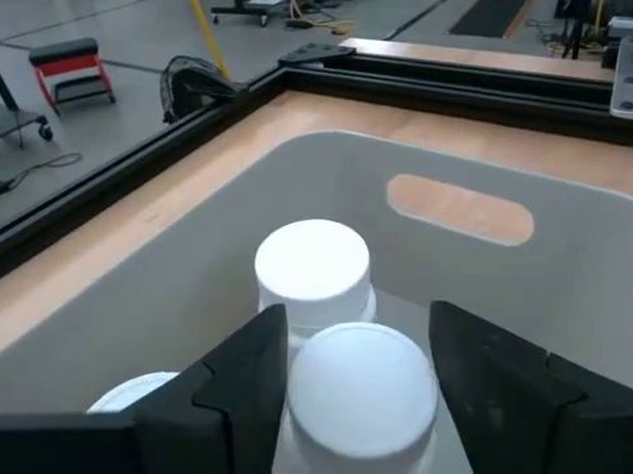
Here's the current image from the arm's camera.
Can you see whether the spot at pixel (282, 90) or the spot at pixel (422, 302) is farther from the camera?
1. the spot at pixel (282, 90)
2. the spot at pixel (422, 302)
1.
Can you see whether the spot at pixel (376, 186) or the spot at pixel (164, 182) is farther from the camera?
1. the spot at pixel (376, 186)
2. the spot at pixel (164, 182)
2.
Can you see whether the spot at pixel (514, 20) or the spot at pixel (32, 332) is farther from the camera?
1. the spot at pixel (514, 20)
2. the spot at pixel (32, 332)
1.
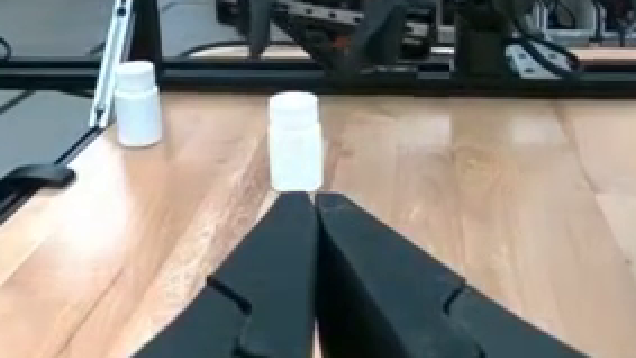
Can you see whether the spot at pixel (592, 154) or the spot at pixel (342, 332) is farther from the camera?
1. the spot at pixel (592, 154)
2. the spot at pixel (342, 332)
1.
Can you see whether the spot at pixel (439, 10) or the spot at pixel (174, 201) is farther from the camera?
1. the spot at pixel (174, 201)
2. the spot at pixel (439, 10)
2.
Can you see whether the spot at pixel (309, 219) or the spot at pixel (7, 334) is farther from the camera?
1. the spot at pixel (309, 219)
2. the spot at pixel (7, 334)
2.
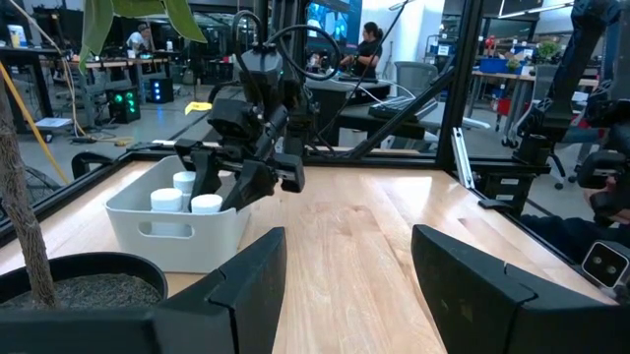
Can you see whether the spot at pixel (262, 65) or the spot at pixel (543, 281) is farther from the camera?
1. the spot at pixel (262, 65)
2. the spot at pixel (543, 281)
1.
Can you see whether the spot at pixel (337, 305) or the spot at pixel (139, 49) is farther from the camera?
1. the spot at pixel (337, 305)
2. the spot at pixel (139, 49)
2.
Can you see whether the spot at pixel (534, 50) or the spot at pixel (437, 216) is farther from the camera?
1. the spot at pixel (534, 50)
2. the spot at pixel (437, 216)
1.
